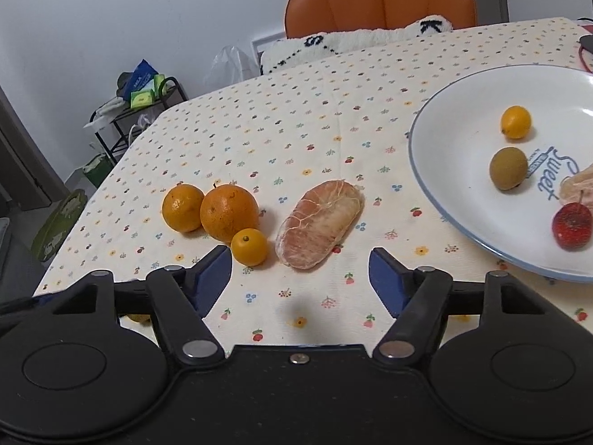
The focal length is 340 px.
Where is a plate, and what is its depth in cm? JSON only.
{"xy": [460, 91], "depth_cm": 23.7}
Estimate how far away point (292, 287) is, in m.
0.195
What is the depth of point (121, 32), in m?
1.665
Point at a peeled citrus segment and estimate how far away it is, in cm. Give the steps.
Position in the image: (320, 224)
Edge pixels: (294, 207), (342, 241)
Size in the image = sqrt((342 - 294)^2 + (241 - 207)^2) = 59 px
Real size: about 3.7 cm
Distance from the camera = focal length * real size / size in the image = 340 * 3.7 / 59 = 21.3 cm
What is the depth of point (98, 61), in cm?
179.0
